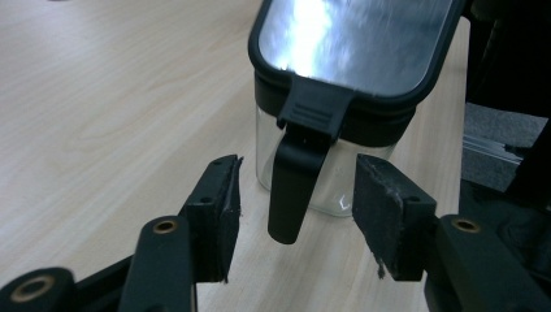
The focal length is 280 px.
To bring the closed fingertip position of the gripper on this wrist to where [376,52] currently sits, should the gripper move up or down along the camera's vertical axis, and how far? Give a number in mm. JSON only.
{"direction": "up", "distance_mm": 46}

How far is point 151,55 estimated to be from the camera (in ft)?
0.95

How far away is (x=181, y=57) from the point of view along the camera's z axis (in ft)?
0.95

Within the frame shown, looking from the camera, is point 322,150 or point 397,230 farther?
point 322,150

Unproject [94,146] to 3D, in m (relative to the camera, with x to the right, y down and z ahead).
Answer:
(-0.130, -0.007, 0.202)

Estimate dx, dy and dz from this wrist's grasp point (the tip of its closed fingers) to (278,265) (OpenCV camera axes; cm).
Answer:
(-0.8, 5.4, 4.1)

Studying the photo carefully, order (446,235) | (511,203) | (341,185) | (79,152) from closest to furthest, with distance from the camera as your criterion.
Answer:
(446,235)
(341,185)
(79,152)
(511,203)

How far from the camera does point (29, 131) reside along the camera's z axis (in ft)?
0.68

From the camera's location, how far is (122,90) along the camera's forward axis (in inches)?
9.72

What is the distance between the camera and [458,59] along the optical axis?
1.022 ft

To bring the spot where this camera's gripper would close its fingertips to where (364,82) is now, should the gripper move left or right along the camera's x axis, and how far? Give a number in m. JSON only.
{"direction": "right", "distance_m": 0.023}

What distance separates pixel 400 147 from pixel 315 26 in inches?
5.60

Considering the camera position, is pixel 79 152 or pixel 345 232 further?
pixel 79 152

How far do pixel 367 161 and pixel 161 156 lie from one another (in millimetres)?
149

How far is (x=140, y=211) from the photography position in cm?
17.0

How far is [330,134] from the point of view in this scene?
105mm

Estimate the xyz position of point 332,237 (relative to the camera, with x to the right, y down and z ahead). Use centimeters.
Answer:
(3.4, 4.8, 16.6)

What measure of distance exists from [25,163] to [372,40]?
0.23 meters

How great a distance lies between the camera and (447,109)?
252 millimetres

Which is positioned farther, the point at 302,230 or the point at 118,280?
the point at 302,230

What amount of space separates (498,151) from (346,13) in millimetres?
1190

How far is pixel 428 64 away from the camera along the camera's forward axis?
10.3 centimetres

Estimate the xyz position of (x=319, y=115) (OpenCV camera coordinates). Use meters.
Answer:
(0.017, -0.015, 0.106)

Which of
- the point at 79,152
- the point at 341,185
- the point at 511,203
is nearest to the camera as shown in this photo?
the point at 341,185

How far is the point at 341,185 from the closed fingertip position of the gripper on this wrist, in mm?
48

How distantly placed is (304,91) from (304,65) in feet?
0.04

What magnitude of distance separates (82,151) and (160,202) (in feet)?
0.25
